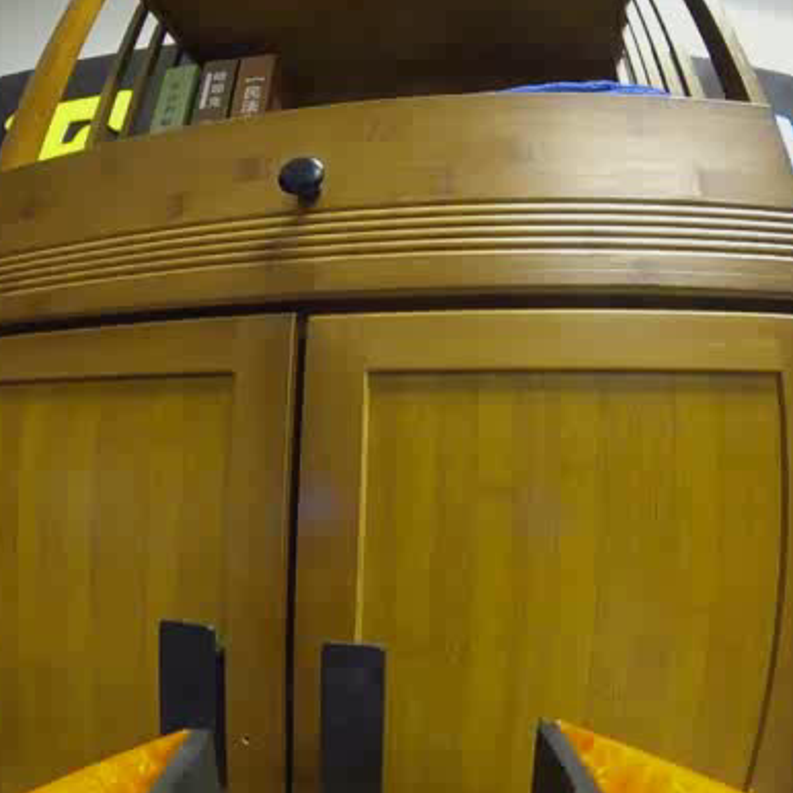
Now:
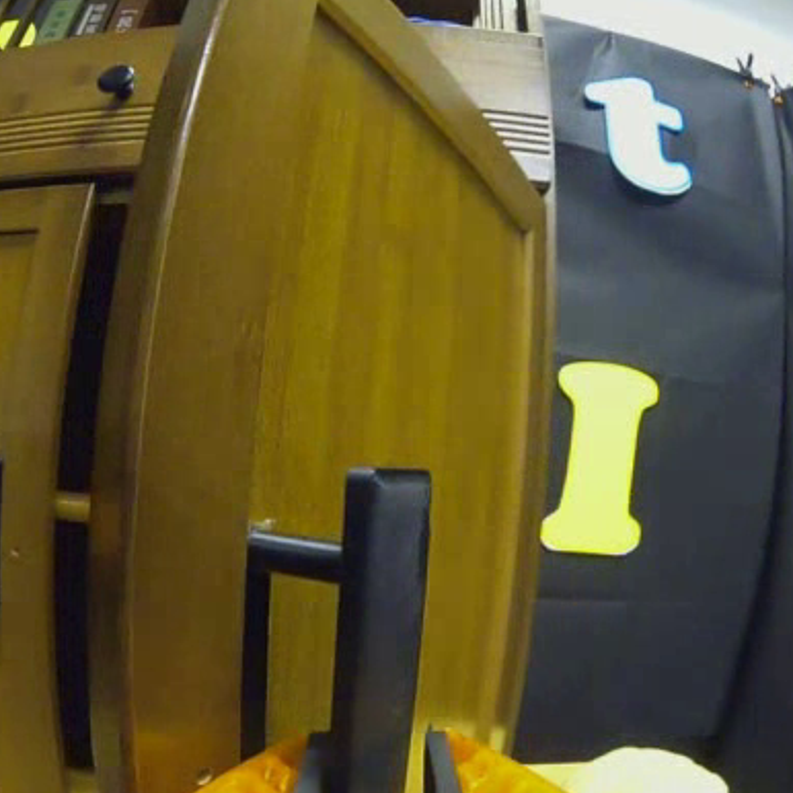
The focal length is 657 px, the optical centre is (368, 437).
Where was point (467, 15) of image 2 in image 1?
[613, 59]
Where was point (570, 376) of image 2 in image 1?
hidden
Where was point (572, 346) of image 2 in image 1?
hidden
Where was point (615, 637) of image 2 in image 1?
out of view
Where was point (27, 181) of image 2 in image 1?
[208, 309]
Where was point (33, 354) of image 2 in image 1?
[252, 524]
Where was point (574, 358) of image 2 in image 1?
hidden
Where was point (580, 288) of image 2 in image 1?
hidden
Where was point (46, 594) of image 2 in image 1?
[285, 781]
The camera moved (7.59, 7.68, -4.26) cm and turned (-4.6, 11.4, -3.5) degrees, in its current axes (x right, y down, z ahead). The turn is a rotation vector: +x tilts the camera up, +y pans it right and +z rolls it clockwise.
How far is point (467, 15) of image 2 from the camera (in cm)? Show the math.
Match in image 1: (613, 59)
Lens distortion: too large to triangulate
Depth ≈ 75.2 cm
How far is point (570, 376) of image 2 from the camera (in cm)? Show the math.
Match in image 1: hidden, so can't triangulate
Depth ≈ 96.1 cm
